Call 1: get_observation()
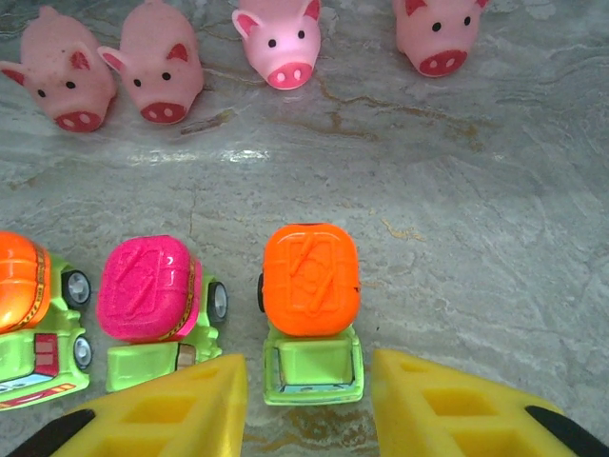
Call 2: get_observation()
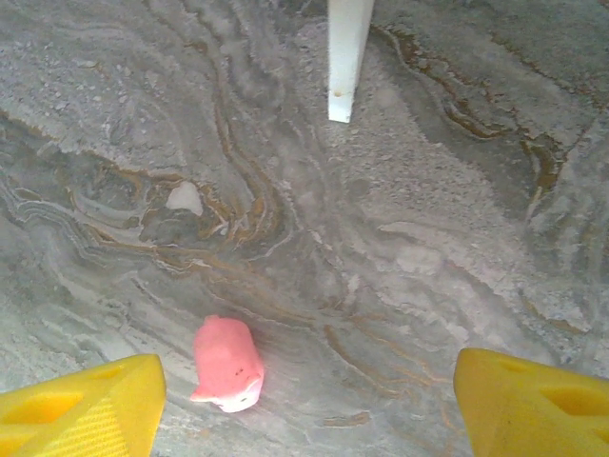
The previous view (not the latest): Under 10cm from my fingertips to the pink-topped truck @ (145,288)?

yes

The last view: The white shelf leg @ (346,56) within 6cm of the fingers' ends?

no

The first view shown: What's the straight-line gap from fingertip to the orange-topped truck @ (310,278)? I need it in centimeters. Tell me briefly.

The fingertips are 2cm from the orange-topped truck @ (310,278).

